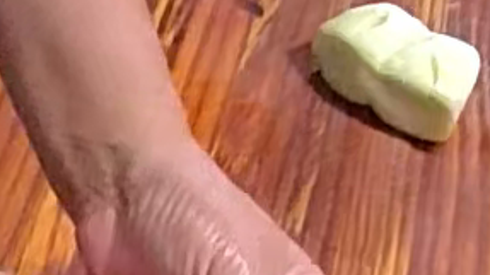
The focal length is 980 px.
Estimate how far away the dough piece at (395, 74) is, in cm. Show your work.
Opposite edges: (318, 28), (466, 106)
True size: about 10.6 cm
Size in pixels = sqrt((466 - 318)^2 + (106 - 28)^2) = 167 px
Distance = focal length * true size / size in pixels = 980 * 10.6 / 167 = 62.2 cm
